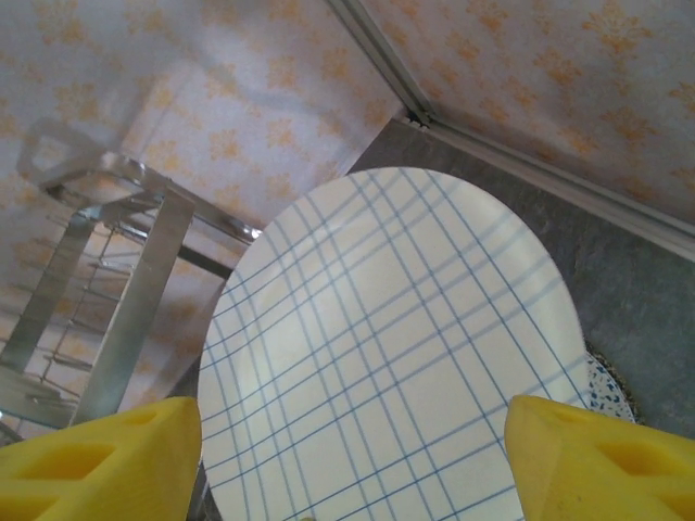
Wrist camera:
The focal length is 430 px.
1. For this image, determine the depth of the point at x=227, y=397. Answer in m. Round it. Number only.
0.30
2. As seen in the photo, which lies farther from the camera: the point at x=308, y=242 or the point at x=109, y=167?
point at x=109, y=167
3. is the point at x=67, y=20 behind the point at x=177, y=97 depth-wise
No
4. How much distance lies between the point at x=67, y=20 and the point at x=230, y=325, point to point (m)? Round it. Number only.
0.44
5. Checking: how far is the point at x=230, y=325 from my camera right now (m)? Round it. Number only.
0.31
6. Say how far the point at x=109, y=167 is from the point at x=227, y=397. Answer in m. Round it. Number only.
0.24
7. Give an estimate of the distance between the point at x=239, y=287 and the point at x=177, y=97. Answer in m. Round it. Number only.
0.41
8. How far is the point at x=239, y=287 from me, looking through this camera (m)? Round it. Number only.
0.31
